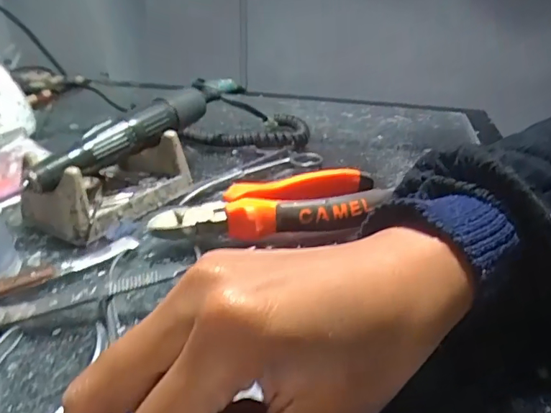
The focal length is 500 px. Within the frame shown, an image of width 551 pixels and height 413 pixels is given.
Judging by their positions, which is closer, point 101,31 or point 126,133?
point 126,133

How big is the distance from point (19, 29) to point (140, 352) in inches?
25.26

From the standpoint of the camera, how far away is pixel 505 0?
949mm

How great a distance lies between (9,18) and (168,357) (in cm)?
63.5

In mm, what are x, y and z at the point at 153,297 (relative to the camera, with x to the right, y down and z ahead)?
(-62, 46, 255)

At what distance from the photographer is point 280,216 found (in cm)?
29.5

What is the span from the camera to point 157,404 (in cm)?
12.8

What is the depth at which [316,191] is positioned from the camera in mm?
334

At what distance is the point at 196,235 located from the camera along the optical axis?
0.292m

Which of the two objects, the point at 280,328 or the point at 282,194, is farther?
the point at 282,194

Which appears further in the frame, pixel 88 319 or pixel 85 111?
pixel 85 111

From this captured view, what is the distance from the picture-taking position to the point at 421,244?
0.183 meters

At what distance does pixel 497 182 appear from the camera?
0.688ft

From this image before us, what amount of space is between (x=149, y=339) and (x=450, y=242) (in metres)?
0.108

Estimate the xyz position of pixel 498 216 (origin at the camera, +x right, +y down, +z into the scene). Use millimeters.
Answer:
(91, 4, 204)

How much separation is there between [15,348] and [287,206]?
6.20 inches

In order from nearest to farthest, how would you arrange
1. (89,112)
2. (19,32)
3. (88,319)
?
(88,319), (89,112), (19,32)

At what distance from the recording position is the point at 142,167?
0.371 meters

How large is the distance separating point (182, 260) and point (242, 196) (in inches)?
2.10

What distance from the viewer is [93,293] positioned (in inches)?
9.31

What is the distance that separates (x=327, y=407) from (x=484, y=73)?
3.432ft

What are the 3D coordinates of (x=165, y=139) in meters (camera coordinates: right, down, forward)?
(-0.075, -0.046, 0.344)

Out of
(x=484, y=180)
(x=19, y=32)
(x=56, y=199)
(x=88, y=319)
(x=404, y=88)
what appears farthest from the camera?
(x=404, y=88)
